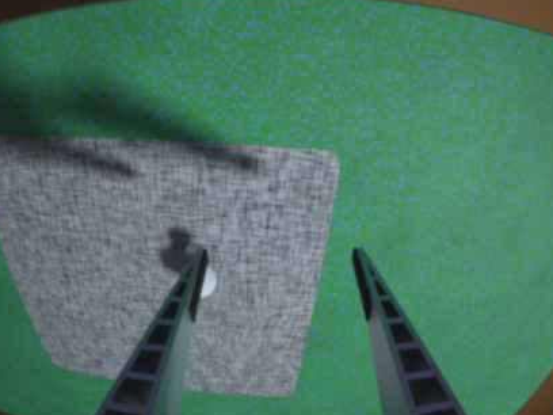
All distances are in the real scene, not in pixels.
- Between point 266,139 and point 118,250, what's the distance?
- 13.4cm
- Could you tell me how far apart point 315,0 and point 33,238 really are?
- 25.8cm
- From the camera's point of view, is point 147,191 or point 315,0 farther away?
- Point 147,191
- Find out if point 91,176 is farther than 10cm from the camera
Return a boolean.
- True
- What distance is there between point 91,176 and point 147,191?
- 4.0cm
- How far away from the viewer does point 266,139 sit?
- 20.3cm
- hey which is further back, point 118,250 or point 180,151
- Point 118,250
